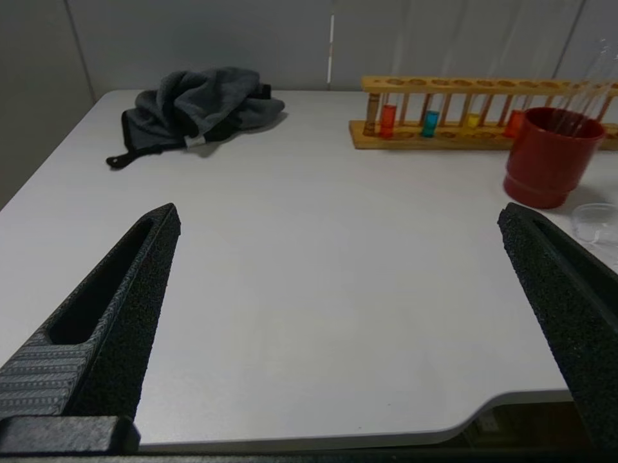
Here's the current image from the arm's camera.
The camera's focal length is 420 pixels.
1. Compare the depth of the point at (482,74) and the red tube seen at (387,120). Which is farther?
The point at (482,74)
